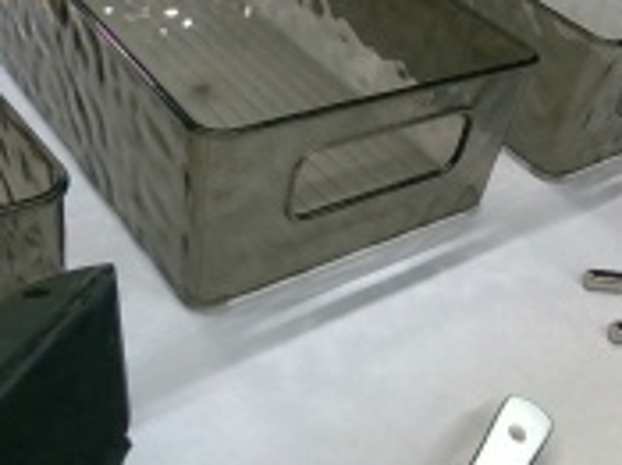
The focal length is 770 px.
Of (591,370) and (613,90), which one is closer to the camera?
(591,370)

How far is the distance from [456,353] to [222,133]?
119 mm

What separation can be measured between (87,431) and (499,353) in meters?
0.219

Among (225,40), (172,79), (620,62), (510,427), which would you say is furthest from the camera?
(225,40)

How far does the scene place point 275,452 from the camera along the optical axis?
23.6 cm

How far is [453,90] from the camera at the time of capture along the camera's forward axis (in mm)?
278

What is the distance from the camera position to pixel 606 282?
0.318 metres

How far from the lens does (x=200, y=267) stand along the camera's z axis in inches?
10.35

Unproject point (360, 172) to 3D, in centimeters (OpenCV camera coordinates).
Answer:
(2.3, -2.7, 35.1)

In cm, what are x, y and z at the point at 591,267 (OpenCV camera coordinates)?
(12.3, 1.6, 32.8)

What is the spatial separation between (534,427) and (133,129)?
16.3 cm

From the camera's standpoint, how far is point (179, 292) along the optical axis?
0.277 m

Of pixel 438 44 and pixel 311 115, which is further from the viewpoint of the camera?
pixel 438 44

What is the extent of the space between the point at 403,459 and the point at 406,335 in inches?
2.12

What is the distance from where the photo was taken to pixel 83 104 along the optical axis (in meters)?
0.301

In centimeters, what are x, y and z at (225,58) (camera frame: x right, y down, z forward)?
(-4.4, -9.2, 41.4)

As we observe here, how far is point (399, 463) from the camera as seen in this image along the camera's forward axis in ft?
0.784

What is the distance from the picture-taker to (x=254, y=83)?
1.309 feet

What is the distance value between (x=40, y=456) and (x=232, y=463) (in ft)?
0.537

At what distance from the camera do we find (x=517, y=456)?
223 millimetres

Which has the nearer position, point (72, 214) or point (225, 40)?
point (72, 214)

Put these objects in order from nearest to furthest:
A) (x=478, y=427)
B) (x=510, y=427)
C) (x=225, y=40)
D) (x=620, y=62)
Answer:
(x=510, y=427) → (x=478, y=427) → (x=620, y=62) → (x=225, y=40)
